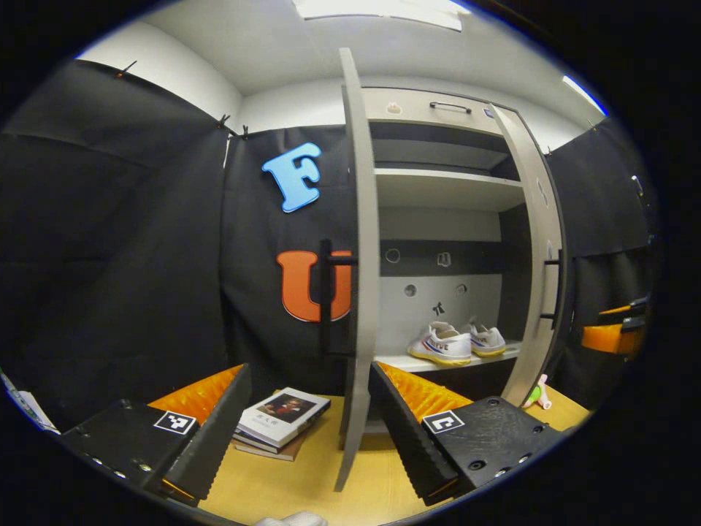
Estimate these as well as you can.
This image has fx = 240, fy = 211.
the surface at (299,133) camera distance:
1040 millimeters
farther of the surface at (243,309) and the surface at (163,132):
The surface at (243,309)
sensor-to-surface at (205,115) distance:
758 millimeters
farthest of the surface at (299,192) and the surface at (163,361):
The surface at (299,192)
